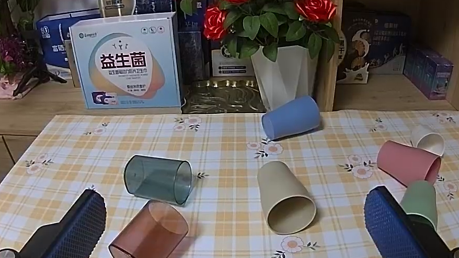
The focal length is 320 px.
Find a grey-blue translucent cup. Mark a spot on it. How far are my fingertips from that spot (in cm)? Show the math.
Where the fingertips would meet: pixel (232, 182), depth ≈ 13.1 cm
Grey-blue translucent cup: pixel (158, 178), depth ≈ 46.0 cm
Forward = object depth - fingertip depth = 46.0 - 13.1 = 32.9 cm
Right of the fingertips ≈ -11.1 cm
Down from the fingertips ≈ 8.5 cm
Straight-line distance = √(forward² + right² + down²) = √(32.9² + (-11.1)² + 8.5²) = 35.7 cm
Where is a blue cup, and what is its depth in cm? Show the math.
Location: (297, 117)
Edges: (263, 128), (318, 109)
Size in the image = √((318 - 263)² + (128 - 109)²) = 58 px
True size ≈ 11.7 cm
Depth = focal length · true size / size in the image = 320 · 11.7 / 58 = 64.6 cm
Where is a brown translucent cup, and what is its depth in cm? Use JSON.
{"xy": [146, 242], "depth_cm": 35.5}
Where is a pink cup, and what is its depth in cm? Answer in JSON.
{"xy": [408, 164], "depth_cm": 47.4}
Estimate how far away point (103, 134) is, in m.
0.67
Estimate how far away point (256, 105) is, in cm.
82.5
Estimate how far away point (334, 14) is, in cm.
58.1
